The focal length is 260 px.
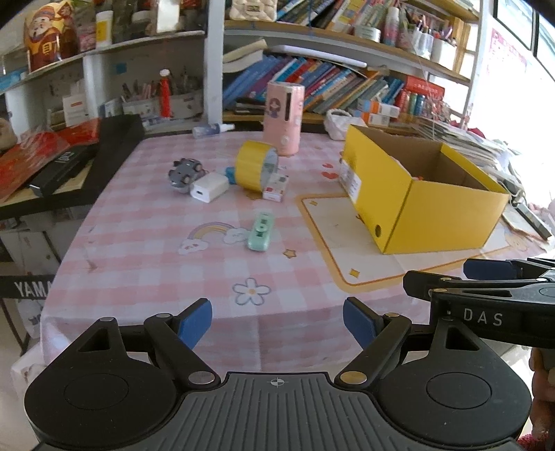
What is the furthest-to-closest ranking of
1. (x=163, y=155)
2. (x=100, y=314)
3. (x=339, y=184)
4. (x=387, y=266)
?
(x=163, y=155) > (x=339, y=184) > (x=387, y=266) > (x=100, y=314)

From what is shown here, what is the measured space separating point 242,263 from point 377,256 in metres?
0.18

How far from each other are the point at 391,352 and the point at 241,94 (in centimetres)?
79.5

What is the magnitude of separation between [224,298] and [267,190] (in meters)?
0.20

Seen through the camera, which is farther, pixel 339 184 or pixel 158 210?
pixel 339 184

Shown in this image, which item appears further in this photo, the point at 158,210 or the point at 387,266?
the point at 158,210

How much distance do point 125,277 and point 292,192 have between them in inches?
11.68

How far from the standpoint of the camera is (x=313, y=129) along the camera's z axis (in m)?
0.76

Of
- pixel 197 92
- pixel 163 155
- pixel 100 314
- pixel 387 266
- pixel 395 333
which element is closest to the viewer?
pixel 395 333

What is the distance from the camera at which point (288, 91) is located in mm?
463

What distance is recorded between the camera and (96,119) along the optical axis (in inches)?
22.22

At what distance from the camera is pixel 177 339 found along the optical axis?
0.08 meters

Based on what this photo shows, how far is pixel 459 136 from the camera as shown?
599 millimetres

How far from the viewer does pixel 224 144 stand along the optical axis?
0.59m

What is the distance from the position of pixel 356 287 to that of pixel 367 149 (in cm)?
21.2

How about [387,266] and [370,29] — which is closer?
[387,266]

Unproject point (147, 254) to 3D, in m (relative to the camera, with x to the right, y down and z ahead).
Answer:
(-0.167, 0.019, 0.299)

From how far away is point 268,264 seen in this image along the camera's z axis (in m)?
0.31

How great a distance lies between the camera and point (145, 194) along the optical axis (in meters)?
0.40

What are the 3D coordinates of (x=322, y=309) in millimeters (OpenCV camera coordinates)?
(46, 74, 265)

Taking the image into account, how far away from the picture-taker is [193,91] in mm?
734

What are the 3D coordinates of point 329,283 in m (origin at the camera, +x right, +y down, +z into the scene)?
(0.058, 0.050, 0.291)

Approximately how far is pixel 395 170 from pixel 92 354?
1.088 feet
